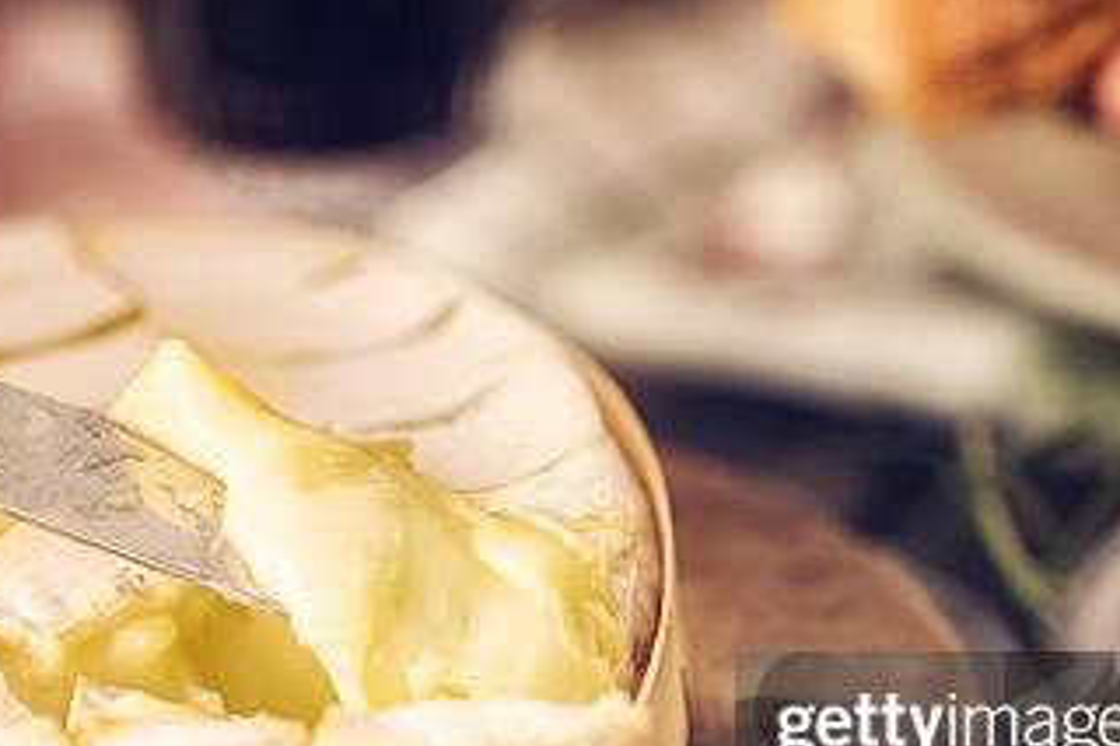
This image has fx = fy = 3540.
> Using depth, how far is the cut slice of cheese seen at (386, 555) from the surface at (502, 674)? Round it.
around 2 cm
> Find the depth of the surface at (502, 674). Round it.
around 42 cm
> How far is the surface at (516, 450) from where the picture was taken? Round it.
around 46 cm
> Measure how far the surface at (330, 555) and the surface at (1072, 733) are from each other. Round it.
around 11 cm
